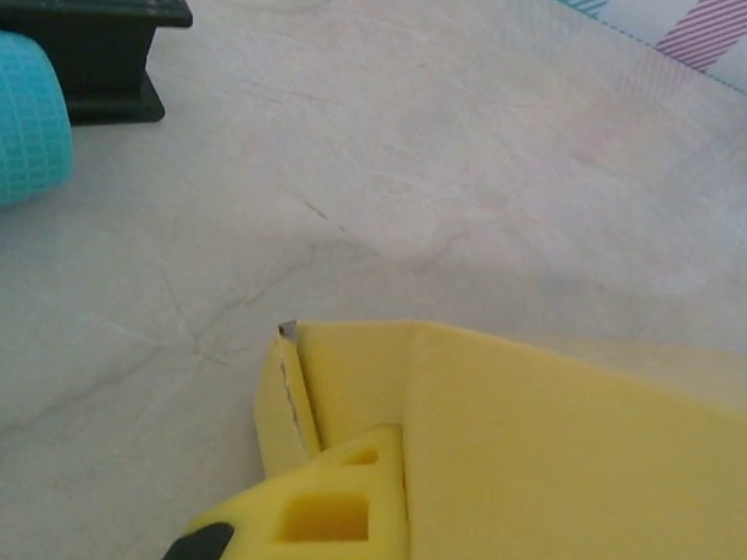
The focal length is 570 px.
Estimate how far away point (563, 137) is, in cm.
33.1
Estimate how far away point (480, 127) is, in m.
0.29
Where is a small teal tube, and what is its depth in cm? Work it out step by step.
Location: (2, 118)
Edges: (12, 32), (12, 203)
Size in pixels = 203 − 32 = 171 px
True size ≈ 3.9 cm
Depth = focal length × true size / size in pixels = 570 × 3.9 / 171 = 13.0 cm
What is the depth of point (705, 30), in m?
0.55
